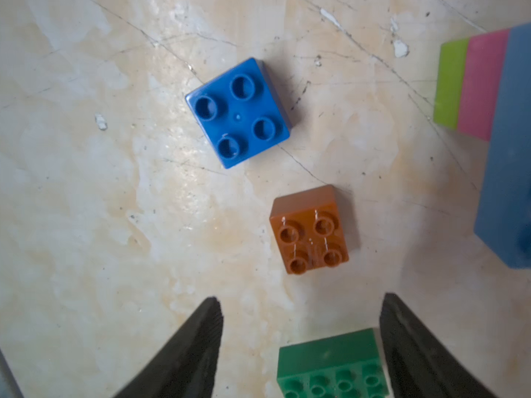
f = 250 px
Tap the dark blue brick seen at (238, 114) on its right side, camera view. Does the dark blue brick seen at (238, 114) end up farther or closer, relative to the dark green brick seen at (332, 367)? -> Farther
If this image had been mistakenly mirrored left-to-right, on which side of the dark green brick seen at (332, 367) would the dark blue brick seen at (238, 114) appear, left or right? -> Right
